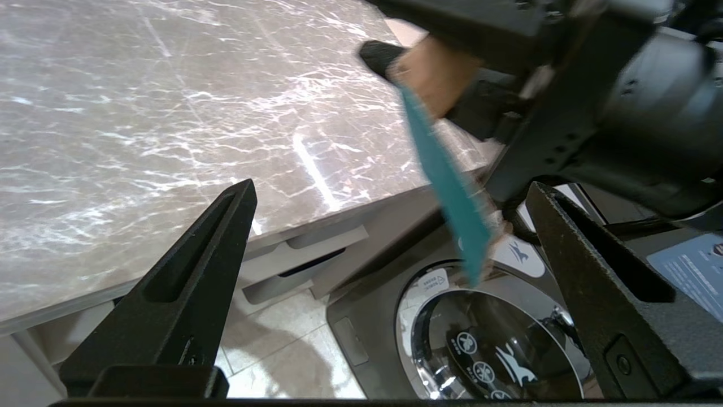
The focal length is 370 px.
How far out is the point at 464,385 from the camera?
102.0cm

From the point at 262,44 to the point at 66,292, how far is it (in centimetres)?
49.6

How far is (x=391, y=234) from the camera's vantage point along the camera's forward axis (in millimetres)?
926

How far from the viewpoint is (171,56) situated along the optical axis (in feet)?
1.741

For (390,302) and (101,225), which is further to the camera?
(390,302)

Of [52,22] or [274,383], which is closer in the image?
[52,22]

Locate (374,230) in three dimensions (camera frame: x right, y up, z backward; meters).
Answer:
(0.039, -0.064, -1.036)

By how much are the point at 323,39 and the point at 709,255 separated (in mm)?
759

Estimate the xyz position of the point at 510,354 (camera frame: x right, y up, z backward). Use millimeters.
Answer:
(361, -353, -877)

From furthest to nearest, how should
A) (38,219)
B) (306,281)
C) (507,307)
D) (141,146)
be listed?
(306,281) > (507,307) > (141,146) > (38,219)

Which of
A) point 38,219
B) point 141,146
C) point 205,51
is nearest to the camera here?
point 38,219

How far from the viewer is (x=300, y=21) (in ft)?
2.462

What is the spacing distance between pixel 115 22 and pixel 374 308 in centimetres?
95.3

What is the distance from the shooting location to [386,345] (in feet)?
3.829

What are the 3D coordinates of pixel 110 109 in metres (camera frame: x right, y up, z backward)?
(-0.298, 0.117, -0.437)

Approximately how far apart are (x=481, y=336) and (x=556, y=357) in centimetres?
17.9

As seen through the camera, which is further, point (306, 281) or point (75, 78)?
point (306, 281)

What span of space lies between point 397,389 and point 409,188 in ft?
2.779

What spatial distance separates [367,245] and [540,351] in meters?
0.506

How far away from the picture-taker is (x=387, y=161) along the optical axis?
0.634 metres

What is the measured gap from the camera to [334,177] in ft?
1.805

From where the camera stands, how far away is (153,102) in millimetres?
472

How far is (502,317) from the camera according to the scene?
0.864 metres
